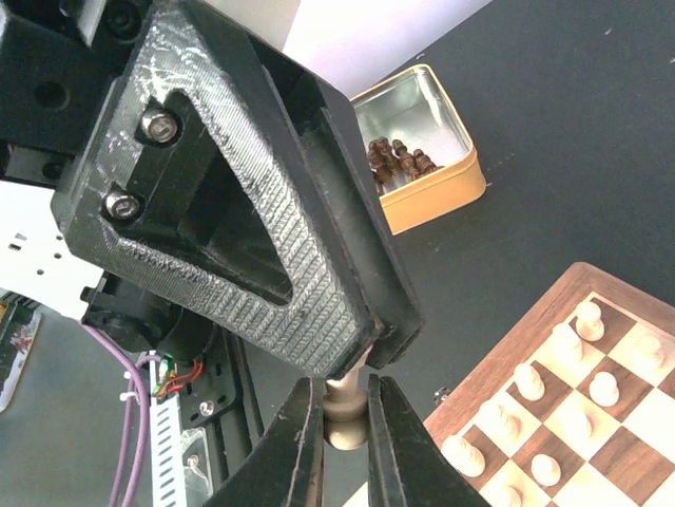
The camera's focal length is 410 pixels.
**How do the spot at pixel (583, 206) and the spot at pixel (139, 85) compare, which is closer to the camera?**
the spot at pixel (139, 85)

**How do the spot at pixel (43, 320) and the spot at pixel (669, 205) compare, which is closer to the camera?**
the spot at pixel (669, 205)

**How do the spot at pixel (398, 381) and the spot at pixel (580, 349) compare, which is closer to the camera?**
the spot at pixel (580, 349)

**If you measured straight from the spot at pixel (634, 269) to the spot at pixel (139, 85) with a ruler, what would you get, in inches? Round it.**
14 inches

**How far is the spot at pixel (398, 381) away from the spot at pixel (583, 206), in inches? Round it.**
9 inches

